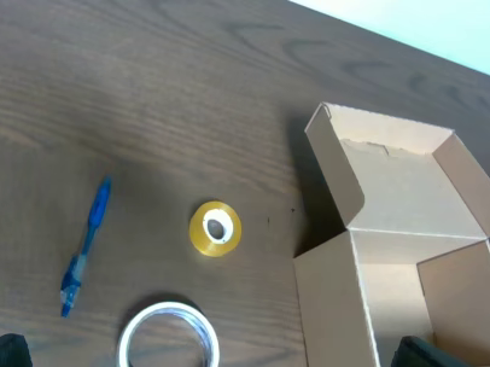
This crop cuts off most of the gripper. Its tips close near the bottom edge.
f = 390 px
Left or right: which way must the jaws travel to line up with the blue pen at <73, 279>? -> Left
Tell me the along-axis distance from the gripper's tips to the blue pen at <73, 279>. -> 22.2 centimetres
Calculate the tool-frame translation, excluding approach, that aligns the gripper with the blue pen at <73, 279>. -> Left by 12.1 centimetres / down by 13.3 centimetres
